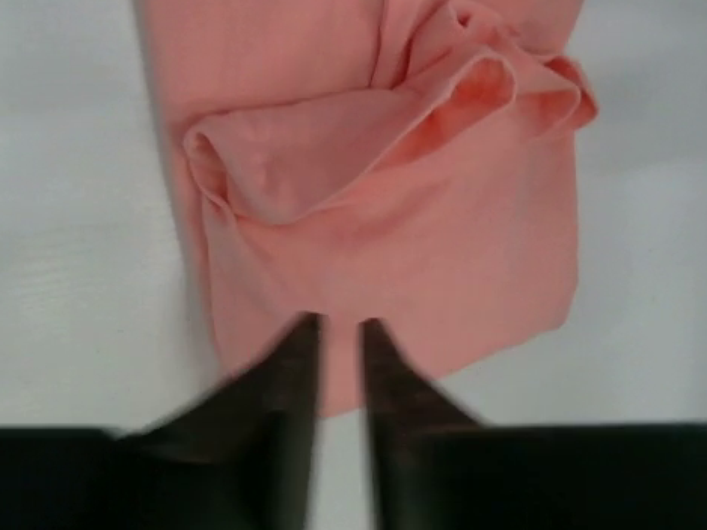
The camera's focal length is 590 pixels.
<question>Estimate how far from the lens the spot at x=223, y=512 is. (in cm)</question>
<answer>Looks like 5.1 cm.</answer>
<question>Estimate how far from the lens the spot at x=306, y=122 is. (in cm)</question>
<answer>Looks like 21.9 cm.</answer>
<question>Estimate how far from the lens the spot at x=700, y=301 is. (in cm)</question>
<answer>Looks like 45.4 cm.</answer>
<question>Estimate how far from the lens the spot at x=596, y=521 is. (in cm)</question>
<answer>Looks like 3.1 cm.</answer>
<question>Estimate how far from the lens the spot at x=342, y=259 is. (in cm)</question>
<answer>Looks like 25.5 cm.</answer>
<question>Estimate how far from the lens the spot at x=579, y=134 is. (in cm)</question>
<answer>Looks like 31.9 cm.</answer>
